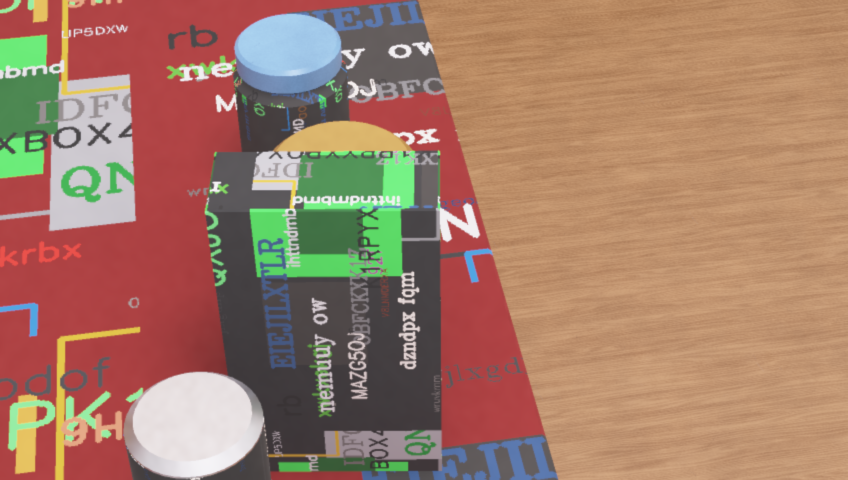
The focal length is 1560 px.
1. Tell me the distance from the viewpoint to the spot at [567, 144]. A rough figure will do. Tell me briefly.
It's about 233 cm away.
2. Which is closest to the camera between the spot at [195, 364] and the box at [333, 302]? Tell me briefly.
The box at [333, 302], it seems.
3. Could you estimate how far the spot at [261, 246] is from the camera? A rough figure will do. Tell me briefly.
About 65 cm.
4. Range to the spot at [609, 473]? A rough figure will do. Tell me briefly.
The depth is 186 cm.
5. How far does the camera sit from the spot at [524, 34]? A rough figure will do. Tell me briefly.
Depth: 254 cm.
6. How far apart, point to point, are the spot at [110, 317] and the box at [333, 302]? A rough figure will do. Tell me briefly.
My estimate is 20 cm.
